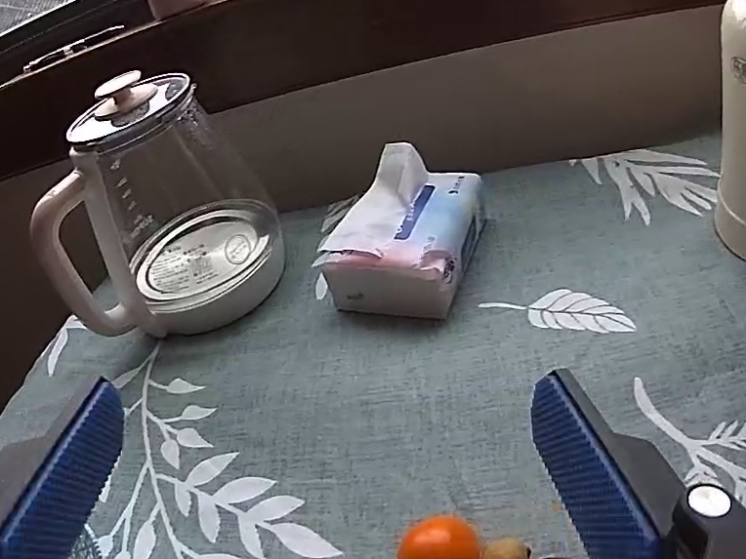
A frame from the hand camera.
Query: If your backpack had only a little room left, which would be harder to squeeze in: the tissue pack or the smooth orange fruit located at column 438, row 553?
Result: The tissue pack
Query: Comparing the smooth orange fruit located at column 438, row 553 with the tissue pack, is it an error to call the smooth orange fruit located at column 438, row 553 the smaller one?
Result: No
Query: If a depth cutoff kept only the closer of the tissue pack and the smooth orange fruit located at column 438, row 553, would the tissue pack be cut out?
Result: Yes
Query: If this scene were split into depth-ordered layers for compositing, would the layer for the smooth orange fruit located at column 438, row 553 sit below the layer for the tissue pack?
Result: No
